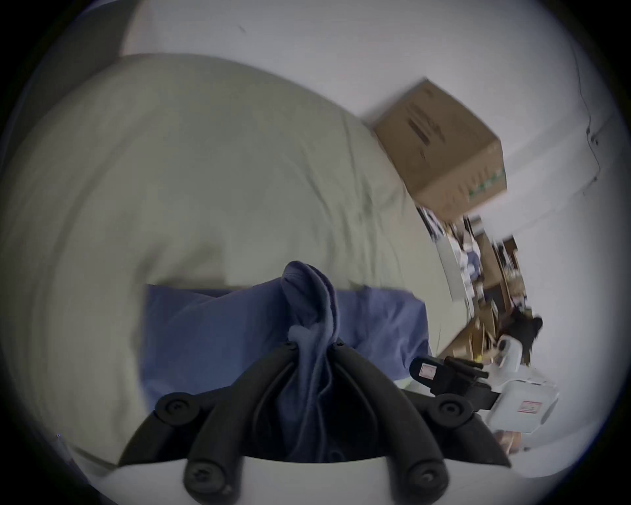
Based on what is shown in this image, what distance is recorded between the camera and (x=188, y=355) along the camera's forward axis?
0.12 m

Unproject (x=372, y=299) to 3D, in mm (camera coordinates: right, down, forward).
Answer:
(89, 72, 280)

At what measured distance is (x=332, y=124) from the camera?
568 millimetres

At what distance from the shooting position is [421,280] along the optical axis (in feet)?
1.51

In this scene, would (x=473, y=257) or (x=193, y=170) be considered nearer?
(x=193, y=170)

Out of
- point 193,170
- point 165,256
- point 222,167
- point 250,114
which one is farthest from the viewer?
point 250,114

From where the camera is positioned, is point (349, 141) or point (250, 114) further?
point (349, 141)

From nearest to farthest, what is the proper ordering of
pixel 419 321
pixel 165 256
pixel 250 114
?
pixel 165 256, pixel 419 321, pixel 250 114

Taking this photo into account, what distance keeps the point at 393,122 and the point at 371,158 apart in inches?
19.18

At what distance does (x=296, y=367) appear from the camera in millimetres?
81

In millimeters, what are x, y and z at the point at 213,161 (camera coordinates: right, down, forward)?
(-160, -143, 240)

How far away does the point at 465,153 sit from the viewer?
1.691ft

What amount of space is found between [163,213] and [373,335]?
327mm

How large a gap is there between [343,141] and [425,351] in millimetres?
617

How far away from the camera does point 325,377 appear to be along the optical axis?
80 millimetres

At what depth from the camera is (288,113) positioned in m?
0.44

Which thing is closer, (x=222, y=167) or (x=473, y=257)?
(x=222, y=167)

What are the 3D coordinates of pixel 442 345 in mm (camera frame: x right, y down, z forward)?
(370, 270, 421)

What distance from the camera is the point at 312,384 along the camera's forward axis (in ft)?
0.26

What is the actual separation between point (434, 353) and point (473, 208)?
0.97 m

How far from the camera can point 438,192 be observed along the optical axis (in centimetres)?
71.0

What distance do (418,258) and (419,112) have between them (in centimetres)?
79.5

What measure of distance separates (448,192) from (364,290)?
0.77 m
